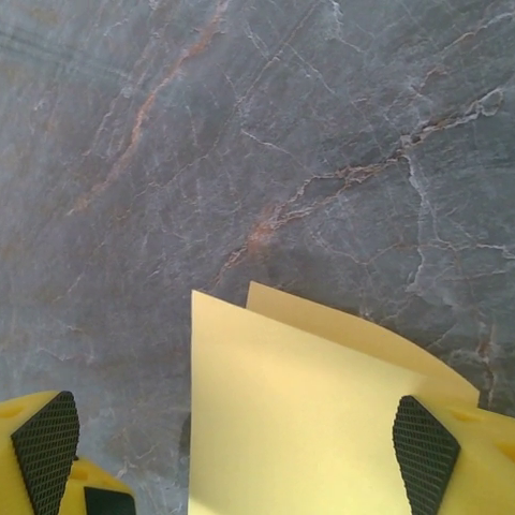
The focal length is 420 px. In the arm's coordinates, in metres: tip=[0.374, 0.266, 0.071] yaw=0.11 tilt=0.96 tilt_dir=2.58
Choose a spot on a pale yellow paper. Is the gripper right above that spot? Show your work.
Pale yellow paper: at (293, 408)
Going straight down, the gripper lands at: (357, 379)
Gap right in the picture ≈ -0.025 m
Gap up in the picture ≈ -0.013 m
Picture right, in the arm's axes = (cos(yaw), sin(yaw)) = (cos(0.11), sin(0.11)) = (0.994, 0.110)
Picture up, in the arm's axes = (-sin(yaw), cos(yaw)) = (-0.110, 0.994)
Move = gap right × picture right + gap up × picture up = -0.025 × (0.994, 0.110) + (-0.013) × (-0.110, 0.994) = (-0.023, -0.016) m
Goal = tip + move = (0.374, 0.266) + (-0.023, -0.016) = (0.351, 0.250) m
Length of the move = √((-0.023)² + (-0.016)²) = 0.028 m
Lined up (within 0.02 m)? 0.028 ≥ 0.02, so no
